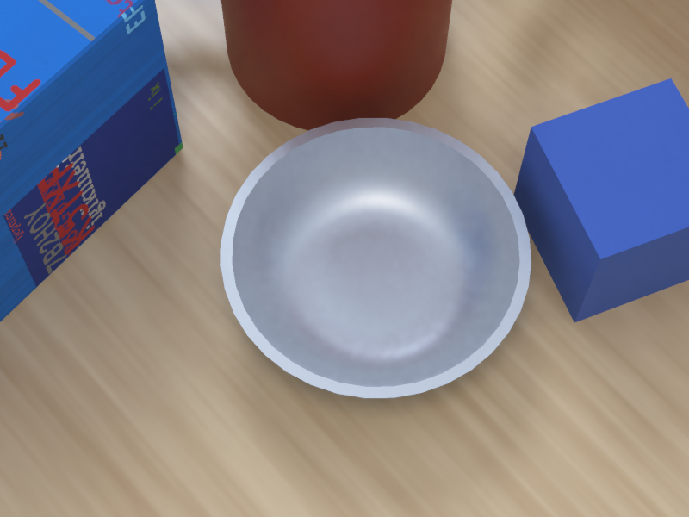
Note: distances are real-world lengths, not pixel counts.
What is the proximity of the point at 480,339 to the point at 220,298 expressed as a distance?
74mm

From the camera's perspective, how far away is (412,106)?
0.410 metres

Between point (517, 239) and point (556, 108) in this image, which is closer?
point (517, 239)

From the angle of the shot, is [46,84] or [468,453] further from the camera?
[468,453]

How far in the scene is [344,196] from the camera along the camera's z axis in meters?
0.391

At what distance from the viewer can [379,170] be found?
1.280ft

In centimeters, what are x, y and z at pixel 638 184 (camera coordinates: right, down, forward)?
(7.5, -1.9, 35.4)

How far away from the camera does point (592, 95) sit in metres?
0.414

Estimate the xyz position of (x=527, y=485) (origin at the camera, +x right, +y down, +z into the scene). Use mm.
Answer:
(48, 59, 362)

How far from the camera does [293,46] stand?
37.0 cm

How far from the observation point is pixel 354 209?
0.391m

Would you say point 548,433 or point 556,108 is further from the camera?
point 556,108

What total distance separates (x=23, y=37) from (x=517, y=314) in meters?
0.141

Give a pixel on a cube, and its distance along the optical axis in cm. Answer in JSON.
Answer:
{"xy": [611, 198], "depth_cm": 35.2}

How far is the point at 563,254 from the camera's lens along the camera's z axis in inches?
14.61

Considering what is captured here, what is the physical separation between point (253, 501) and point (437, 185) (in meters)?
0.101

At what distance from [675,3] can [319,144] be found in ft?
0.417

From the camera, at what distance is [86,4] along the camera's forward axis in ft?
1.093
